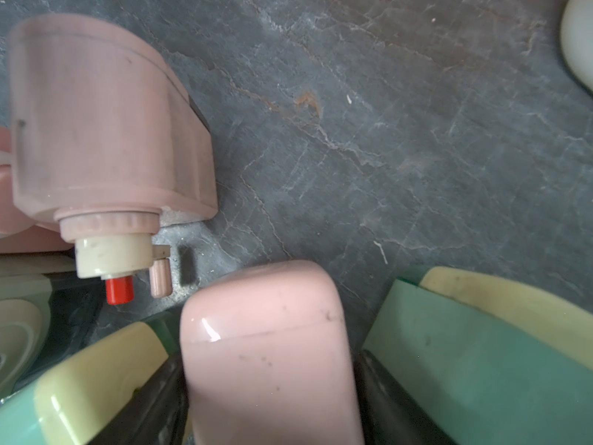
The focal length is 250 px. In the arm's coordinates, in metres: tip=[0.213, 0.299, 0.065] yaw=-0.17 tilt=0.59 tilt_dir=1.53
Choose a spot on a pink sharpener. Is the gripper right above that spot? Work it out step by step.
Pink sharpener: at (270, 347)
Where the gripper would land: (272, 363)
Error right in the picture ≈ 0.002 m
Error up in the picture ≈ 0.013 m
Picture right, in the arm's axes = (cos(yaw), sin(yaw)) = (cos(-0.17), sin(-0.17)) = (0.986, -0.169)
Picture up, in the arm's axes = (-sin(yaw), cos(yaw)) = (0.169, 0.986)
Move = error right × picture right + error up × picture up = 0.002 × (0.986, -0.169) + 0.013 × (0.169, 0.986) = (0.004, 0.012) m
New position = tip + move = (0.213, 0.299) + (0.004, 0.012) = (0.217, 0.311) m
Distance to move = √(0.004² + 0.012²) = 0.013 m
Lined up (within 0.02 m)? 0.013 < 0.02, so yes
